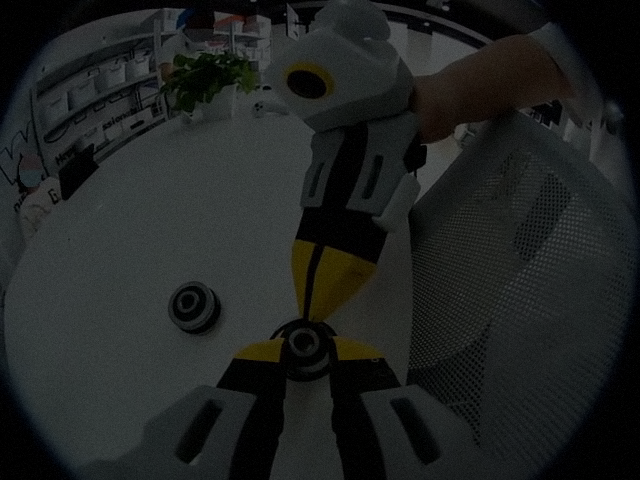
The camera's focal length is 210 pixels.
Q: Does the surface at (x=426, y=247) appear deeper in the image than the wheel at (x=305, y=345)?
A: yep
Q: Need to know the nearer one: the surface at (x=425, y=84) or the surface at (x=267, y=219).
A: surface at (x=425, y=84)
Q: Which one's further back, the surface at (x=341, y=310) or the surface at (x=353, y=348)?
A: surface at (x=341, y=310)
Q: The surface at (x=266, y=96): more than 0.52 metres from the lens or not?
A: yep
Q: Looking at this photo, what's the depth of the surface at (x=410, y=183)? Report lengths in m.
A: 0.094
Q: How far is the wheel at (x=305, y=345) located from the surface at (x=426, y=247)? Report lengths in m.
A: 0.168
